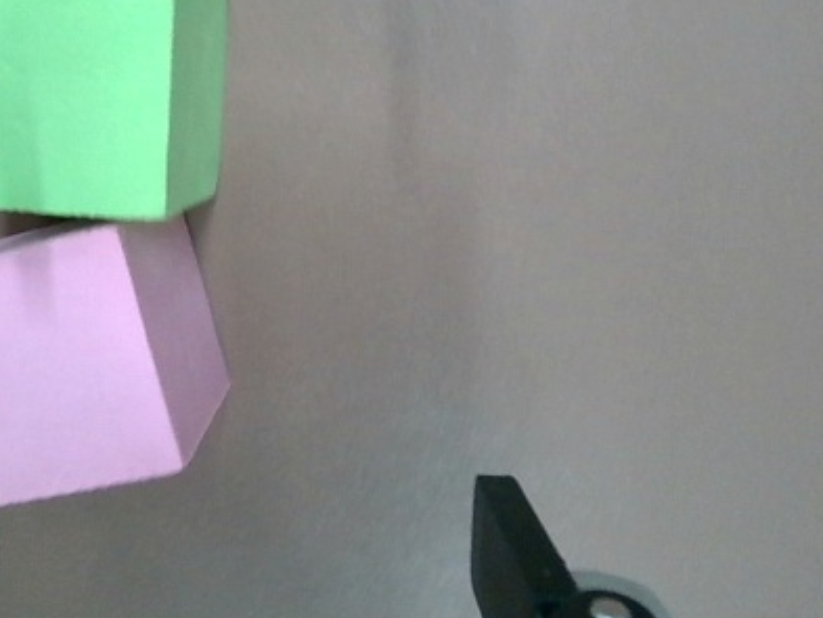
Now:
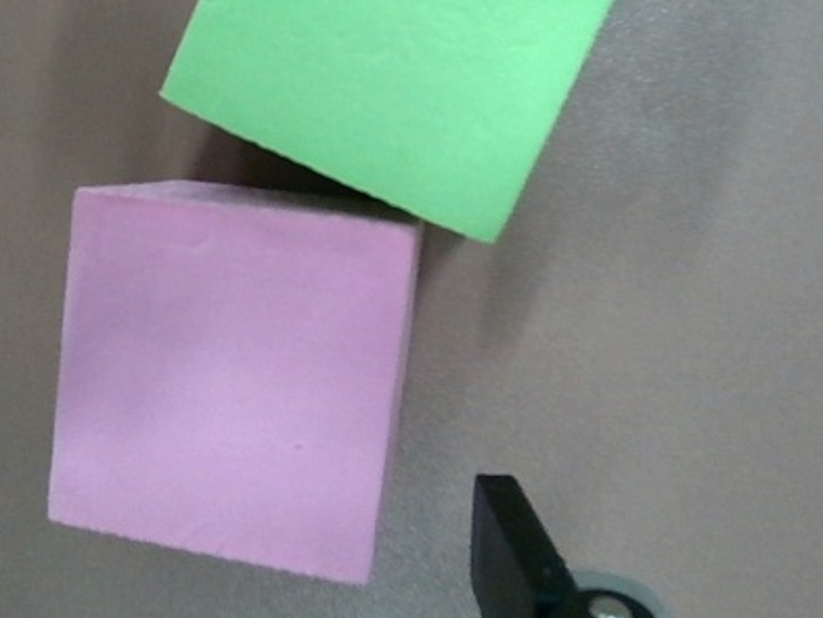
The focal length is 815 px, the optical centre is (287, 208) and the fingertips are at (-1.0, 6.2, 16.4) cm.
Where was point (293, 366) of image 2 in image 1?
[77, 345]
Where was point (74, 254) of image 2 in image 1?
out of view
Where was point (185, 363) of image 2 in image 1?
[9, 370]
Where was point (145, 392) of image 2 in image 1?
out of view
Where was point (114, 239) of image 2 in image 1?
out of view
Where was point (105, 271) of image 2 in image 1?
out of view
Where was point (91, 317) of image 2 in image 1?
out of view
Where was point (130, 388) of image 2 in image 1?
out of view
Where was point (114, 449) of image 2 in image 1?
out of view
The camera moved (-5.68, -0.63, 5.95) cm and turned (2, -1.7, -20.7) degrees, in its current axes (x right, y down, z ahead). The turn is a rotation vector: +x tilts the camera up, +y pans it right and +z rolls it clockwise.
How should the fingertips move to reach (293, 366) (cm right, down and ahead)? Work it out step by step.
Same point in image 1: (77, 345)
Lens distortion: small
With the camera's turn undone = (77, 345) rotated by (-2, 1.7, 20.7) degrees = (61, 294)
Disparity in x = 61 - 293 = -232 px
Pixels from centre = 61 - 287 = -226 px
Depth = (focal length * move right - pixels from centre * move ahead) / disparity = (815 * (-5.68) - (-226) * 5.95) / (-232) = (-4629.2 - (-1344.7)) / (-232) = -3284.5 / (-232) = 14.2 cm
Right of the camera = (x - centre x) * depth / focal length = (293 - 287) * 14.2 / 815 = 0.1 cm
Down from the camera = (y - centre y) * depth / focal length = (366 - 208) * 14.2 / 815 = 2.8 cm
From the fingertips = (right, down, depth) - fingertips = (0.1, 2.8, 14.2) - (-1.0, 6.2, 16.4) = (1.1, -3.4, -2.2) cm
Between the fingers? no
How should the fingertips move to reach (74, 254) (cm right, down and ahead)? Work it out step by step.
Same point in image 1: out of view, so can't triangulate
Depth: about 14.6 cm
Right of the camera = (x - centre x) * depth / focal length = (74 - 287) * 14.6 / 815 = -3.8 cm
Down from the camera = (y - centre y) * depth / focal length = (254 - 208) * 14.6 / 815 = 0.8 cm
From the fingertips = (right, down, depth) - fingertips = (-3.8, 0.8, 14.6) - (-1.0, 6.2, 16.4) = (-2.8, -5.4, -1.8) cm
Between the fingers? no
